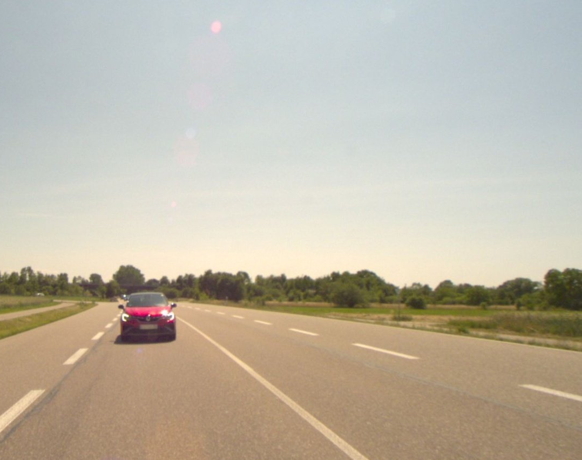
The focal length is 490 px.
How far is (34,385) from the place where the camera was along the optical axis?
793 centimetres

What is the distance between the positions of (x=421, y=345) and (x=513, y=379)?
538 cm

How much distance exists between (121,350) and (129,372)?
13.2 feet

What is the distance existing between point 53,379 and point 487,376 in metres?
8.12

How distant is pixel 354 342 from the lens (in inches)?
606

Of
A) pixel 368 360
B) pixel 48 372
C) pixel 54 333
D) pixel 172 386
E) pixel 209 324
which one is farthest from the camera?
pixel 209 324

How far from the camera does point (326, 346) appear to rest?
1424 centimetres

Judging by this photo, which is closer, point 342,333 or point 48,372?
point 48,372

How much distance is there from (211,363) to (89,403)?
4.40 m

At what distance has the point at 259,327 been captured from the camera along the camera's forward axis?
21244 millimetres

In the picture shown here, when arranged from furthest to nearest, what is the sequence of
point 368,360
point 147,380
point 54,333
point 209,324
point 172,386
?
point 209,324 > point 54,333 > point 368,360 > point 147,380 > point 172,386

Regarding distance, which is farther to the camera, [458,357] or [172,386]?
[458,357]

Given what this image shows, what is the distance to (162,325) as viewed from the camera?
16522 millimetres

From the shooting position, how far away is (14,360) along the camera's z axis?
36.7 ft

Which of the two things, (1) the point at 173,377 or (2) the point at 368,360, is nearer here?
(1) the point at 173,377

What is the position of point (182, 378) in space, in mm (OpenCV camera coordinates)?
(-2081, 2831, 9065)

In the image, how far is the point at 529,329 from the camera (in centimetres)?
2929

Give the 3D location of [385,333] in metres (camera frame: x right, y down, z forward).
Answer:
(3.07, 3.67, 18.43)

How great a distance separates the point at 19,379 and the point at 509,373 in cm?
940

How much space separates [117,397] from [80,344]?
8.63m

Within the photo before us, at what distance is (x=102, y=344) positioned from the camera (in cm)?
1498

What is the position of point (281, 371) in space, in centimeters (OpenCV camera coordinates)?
(-25, 286, 1005)

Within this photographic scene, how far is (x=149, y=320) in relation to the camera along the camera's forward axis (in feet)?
47.4
